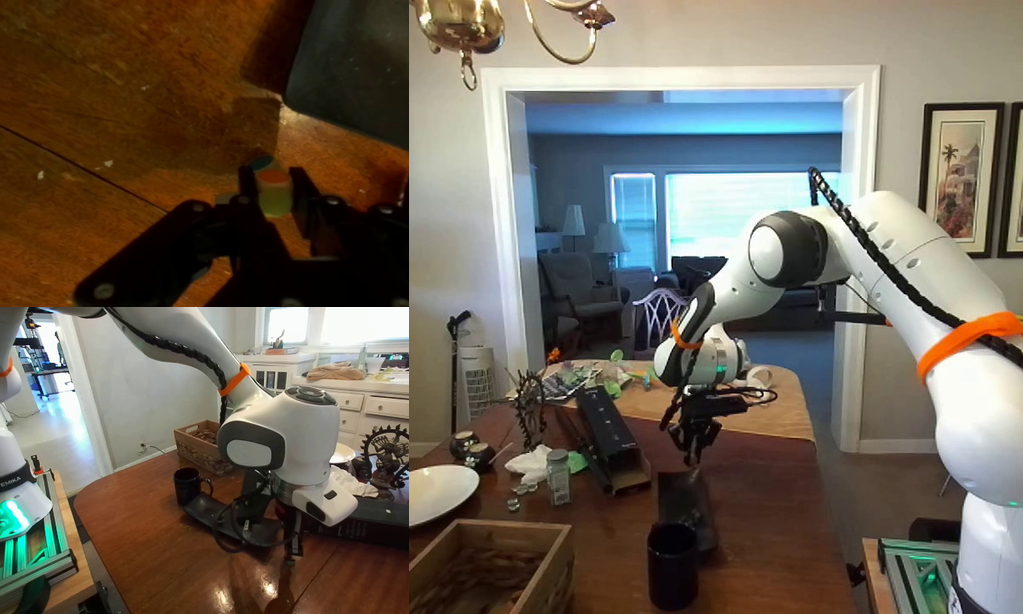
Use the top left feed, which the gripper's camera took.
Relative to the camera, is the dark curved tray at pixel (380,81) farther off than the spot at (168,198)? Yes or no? No.
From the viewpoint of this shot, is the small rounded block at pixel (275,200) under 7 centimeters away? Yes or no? No.
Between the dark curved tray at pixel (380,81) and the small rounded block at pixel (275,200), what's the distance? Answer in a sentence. The estimated distance from the small rounded block at pixel (275,200) to the dark curved tray at pixel (380,81) is 86 millimeters.
